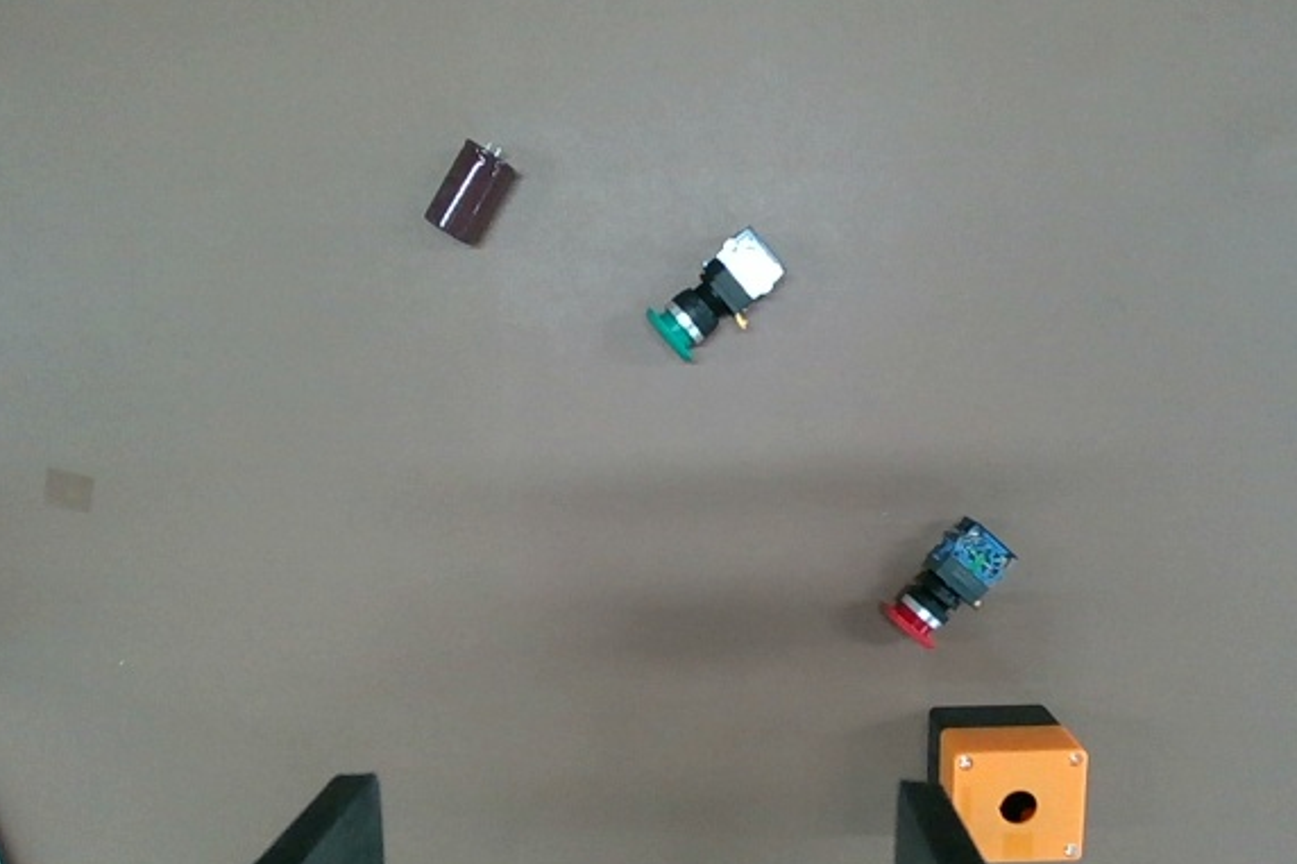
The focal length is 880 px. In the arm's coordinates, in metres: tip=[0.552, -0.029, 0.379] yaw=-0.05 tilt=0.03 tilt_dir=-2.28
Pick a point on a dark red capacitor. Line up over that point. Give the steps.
Dark red capacitor: at (468, 198)
Where the gripper would land: (693, 488)
Error right in the picture ~ -0.123 m
Error up in the picture ~ 0.171 m
Picture right, in the arm's axes = (cos(yaw), sin(yaw)) = (cos(-0.05), sin(-0.05)) = (0.999, -0.050)
Picture up, in the arm's axes = (-sin(yaw), cos(yaw)) = (0.050, 0.999)
Move = error right * picture right + error up * picture up = -0.123 * (0.999, -0.050) + 0.171 * (0.050, 0.999) = (-0.114, 0.177) m
Goal = tip + move = (0.552, -0.029) + (-0.114, 0.177) = (0.438, 0.148) m
Distance to move = sqrt((-0.114)**2 + 0.177**2) = 0.211 m
Lined up before moving (within 0.02 m)? 0.211 >= 0.02, so no
